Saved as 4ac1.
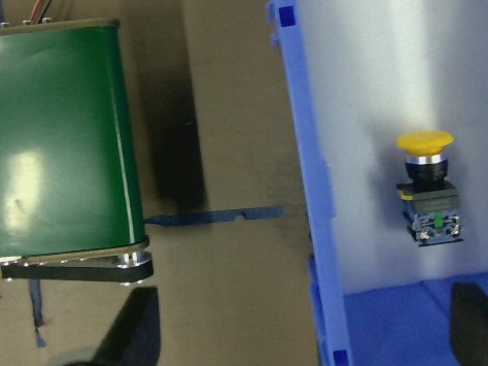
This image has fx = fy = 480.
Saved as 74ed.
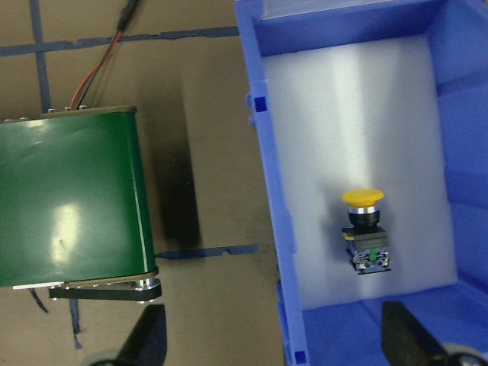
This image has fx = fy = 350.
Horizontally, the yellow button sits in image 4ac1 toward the right.
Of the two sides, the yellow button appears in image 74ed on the right.
